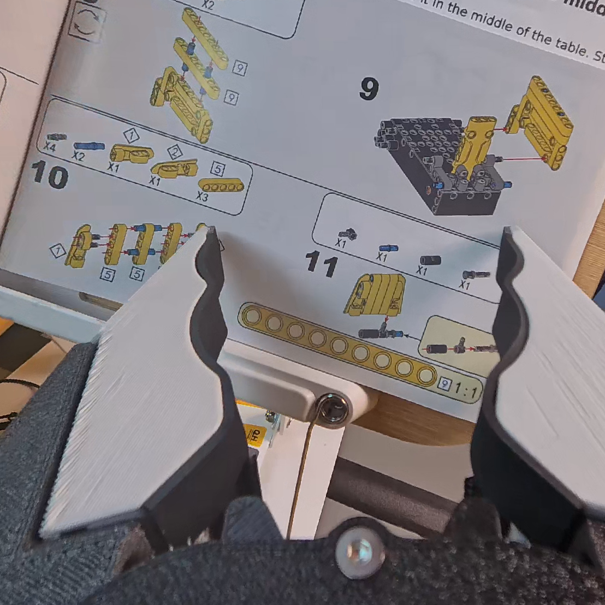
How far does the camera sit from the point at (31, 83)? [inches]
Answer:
5.9 in
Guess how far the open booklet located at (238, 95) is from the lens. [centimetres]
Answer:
14.9 cm
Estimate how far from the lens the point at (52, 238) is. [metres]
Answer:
0.169 m
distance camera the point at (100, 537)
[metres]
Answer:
0.064 m
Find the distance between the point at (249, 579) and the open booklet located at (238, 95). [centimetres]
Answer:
14.1 cm
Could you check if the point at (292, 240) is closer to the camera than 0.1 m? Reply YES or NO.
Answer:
NO
